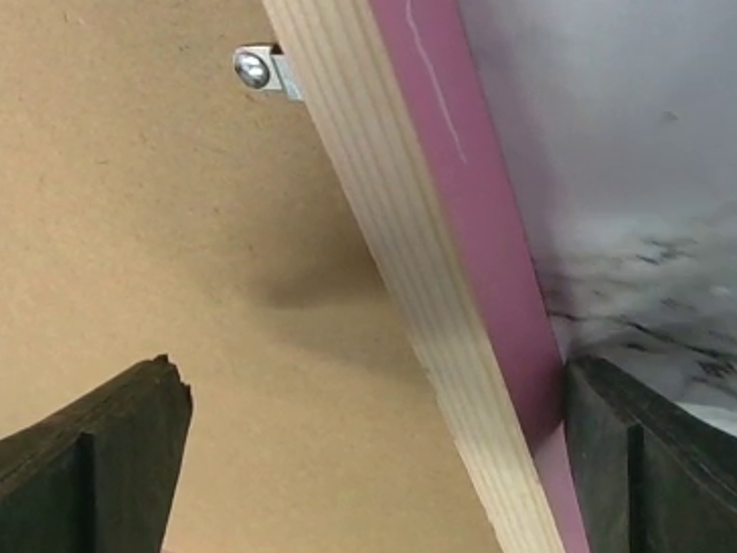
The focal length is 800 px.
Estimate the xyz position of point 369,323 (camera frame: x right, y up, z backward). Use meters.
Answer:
(0.000, -0.009, -0.154)

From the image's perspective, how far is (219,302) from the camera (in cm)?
17.7

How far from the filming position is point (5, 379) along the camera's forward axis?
273 mm

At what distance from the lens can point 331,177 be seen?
13.3 cm

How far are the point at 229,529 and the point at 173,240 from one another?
0.438 feet

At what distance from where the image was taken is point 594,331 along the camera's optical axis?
0.140 meters

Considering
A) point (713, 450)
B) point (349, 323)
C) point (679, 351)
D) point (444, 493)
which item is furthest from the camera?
point (444, 493)

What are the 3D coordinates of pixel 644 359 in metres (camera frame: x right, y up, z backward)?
(0.049, -0.015, -0.138)

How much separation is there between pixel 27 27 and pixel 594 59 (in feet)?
0.337

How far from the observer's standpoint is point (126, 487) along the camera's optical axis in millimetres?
117

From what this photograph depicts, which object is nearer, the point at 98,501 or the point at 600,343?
the point at 98,501

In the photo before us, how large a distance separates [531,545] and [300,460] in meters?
0.072

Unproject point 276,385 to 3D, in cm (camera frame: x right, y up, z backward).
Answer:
(-2.1, -2.6, -18.9)

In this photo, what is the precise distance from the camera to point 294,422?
196 millimetres

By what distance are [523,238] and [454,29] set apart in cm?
3.7

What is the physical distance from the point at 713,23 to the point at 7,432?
0.295 metres

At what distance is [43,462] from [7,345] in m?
0.175

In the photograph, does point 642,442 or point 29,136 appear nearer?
point 642,442

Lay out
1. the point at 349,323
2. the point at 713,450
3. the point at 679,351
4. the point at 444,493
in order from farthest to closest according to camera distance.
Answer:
the point at 444,493 → the point at 349,323 → the point at 679,351 → the point at 713,450

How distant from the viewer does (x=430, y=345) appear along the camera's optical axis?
5.12 inches

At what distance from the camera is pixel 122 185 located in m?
0.165

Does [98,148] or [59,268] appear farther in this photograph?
[59,268]

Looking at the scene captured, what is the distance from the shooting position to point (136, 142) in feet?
0.505
